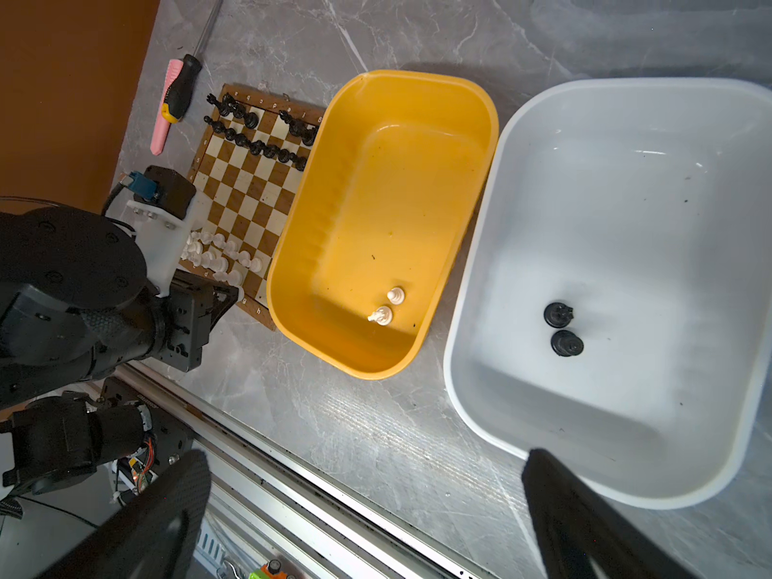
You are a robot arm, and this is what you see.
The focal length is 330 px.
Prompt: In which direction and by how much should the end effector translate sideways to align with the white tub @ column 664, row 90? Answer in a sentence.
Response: For the fingers to line up with the white tub @ column 664, row 90, the hand should shift 0.195 m right.

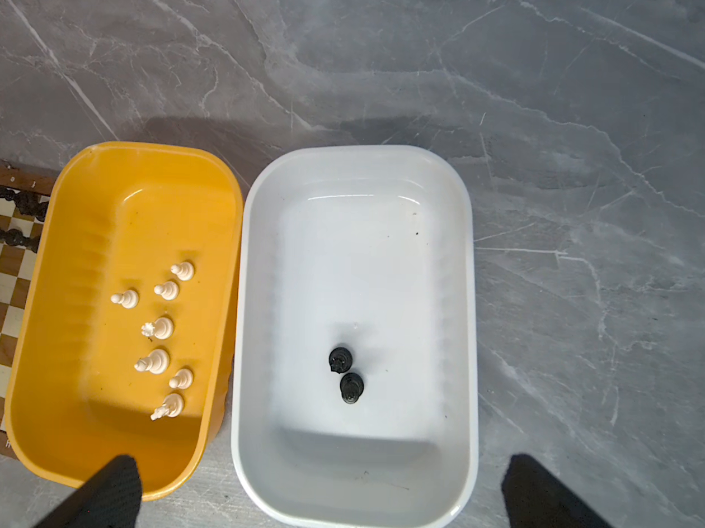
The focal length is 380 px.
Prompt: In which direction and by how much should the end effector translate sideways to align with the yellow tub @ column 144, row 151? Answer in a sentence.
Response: For the fingers to line up with the yellow tub @ column 144, row 151, the hand should shift 0.137 m left.

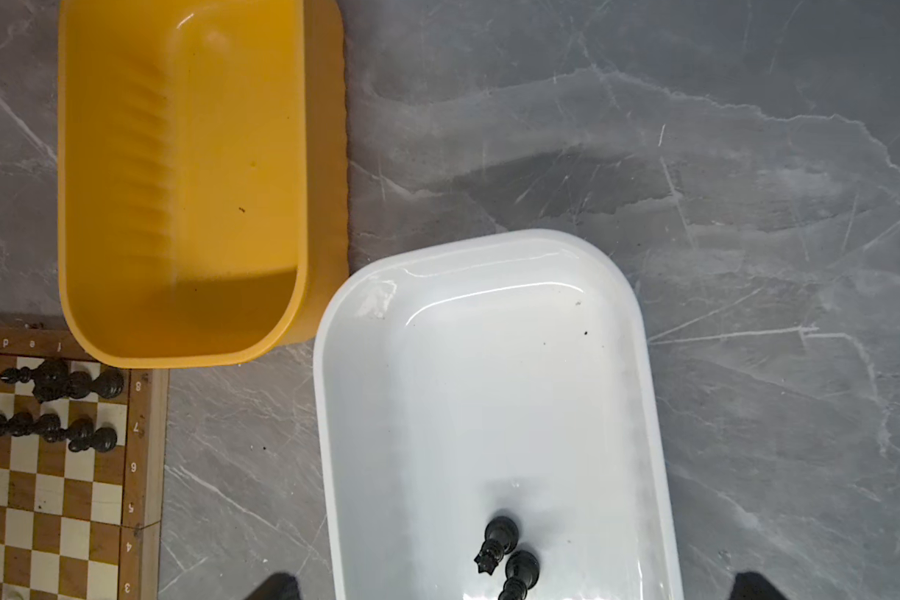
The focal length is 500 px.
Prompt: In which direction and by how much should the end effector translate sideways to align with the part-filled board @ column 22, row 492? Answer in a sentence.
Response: For the fingers to line up with the part-filled board @ column 22, row 492, the hand should shift 0.347 m left.

